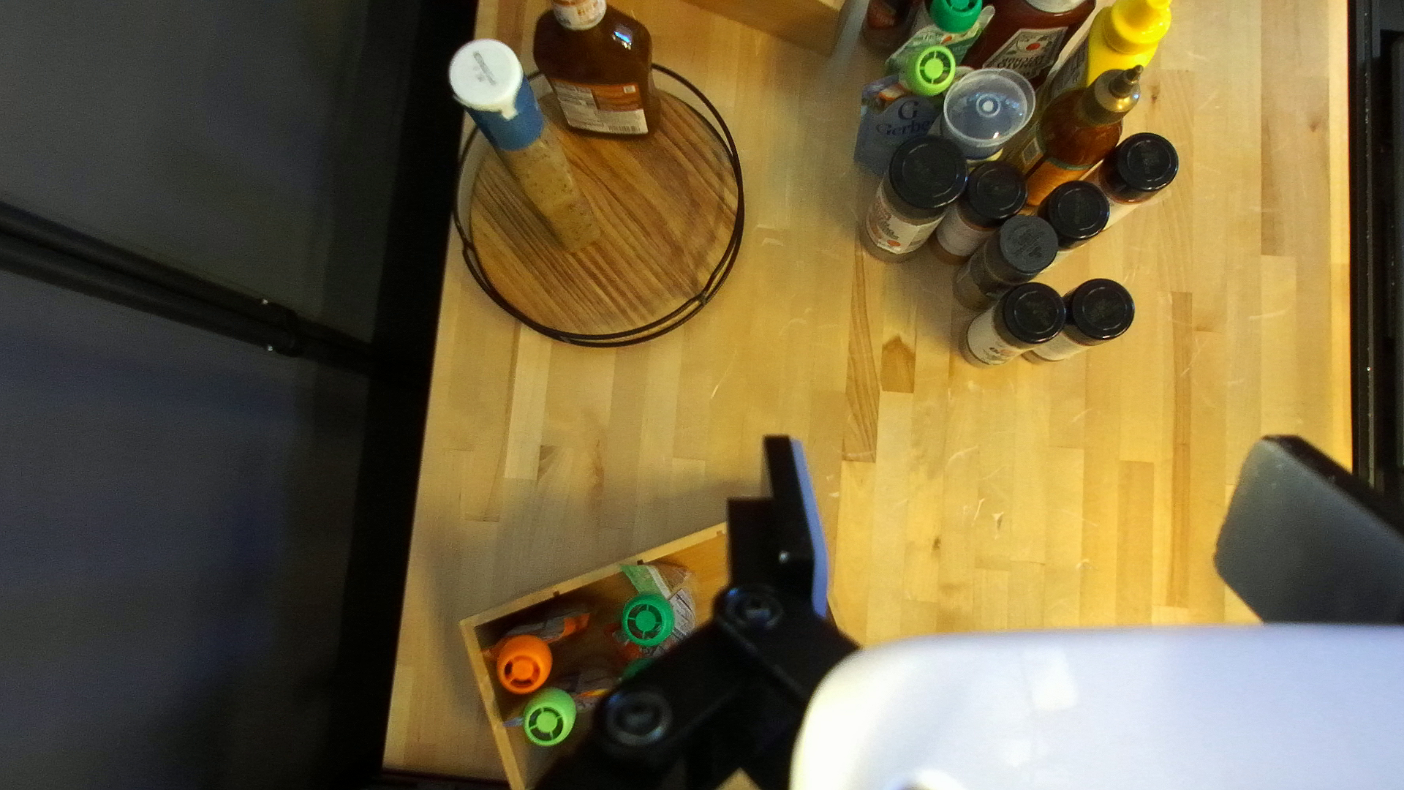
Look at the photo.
After turning the image a quarter turn clockwise, would the brown bottle near [592, 47] sit below or above the black-lidded jar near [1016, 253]? Return JSON.
Answer:
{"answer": "above"}
If the photo were rotated 180 degrees, would the black-lidded jar be to the right or left of the brown bottle near [592, 47]? Return JSON.
Answer:
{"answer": "left"}
